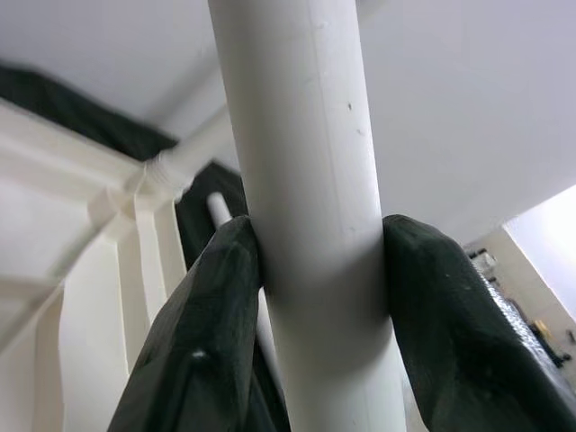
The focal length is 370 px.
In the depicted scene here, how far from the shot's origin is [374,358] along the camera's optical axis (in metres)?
0.086

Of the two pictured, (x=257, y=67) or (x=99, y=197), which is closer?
(x=257, y=67)

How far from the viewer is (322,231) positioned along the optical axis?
0.259 feet

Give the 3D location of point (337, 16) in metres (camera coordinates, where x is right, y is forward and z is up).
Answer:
(0.010, 0.077, 0.042)

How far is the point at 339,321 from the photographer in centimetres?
8.3

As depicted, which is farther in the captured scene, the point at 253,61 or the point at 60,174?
the point at 60,174

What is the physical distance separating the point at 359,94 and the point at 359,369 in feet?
0.209

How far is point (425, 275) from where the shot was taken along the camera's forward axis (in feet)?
0.221

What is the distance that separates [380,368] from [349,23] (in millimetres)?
80

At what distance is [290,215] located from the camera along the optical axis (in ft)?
0.262

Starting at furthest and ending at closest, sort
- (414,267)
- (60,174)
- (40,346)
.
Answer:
(60,174), (40,346), (414,267)

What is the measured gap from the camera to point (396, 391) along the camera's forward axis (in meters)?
0.093

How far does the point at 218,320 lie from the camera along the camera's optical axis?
2.37 inches

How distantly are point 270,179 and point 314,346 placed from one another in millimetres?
41

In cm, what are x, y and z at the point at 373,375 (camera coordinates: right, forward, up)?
(2.0, 8.7, -3.9)

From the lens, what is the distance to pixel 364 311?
8.3 centimetres

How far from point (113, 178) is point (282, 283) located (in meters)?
0.387

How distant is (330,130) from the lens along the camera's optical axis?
7.7 centimetres

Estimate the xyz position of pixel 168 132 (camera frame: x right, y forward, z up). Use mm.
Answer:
(-179, 534, 120)

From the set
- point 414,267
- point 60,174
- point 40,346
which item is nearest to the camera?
point 414,267

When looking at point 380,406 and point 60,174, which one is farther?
point 60,174

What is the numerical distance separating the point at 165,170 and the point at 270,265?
35.9 centimetres

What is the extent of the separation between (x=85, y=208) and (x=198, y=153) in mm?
133
